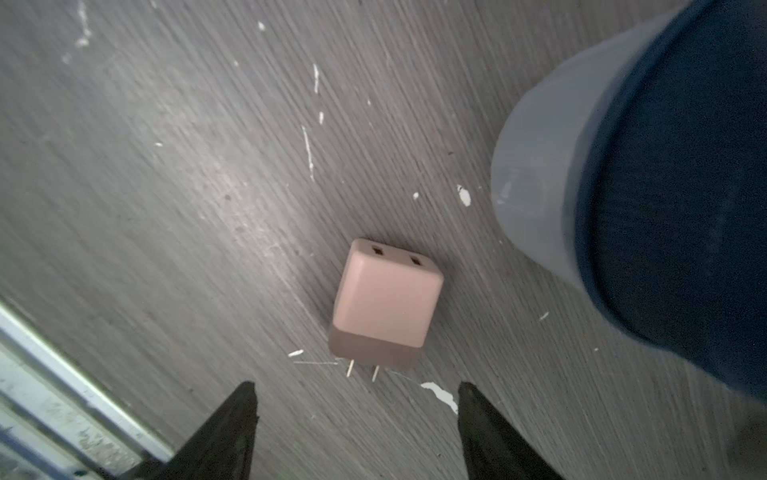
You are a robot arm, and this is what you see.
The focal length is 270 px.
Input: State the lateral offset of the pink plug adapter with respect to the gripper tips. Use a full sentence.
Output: The TCP must translate sideways to align with the pink plug adapter, by 0.7 cm right.
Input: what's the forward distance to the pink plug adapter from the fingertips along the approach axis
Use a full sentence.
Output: The forward offset of the pink plug adapter from the gripper's fingertips along the approach axis is 2.5 cm.
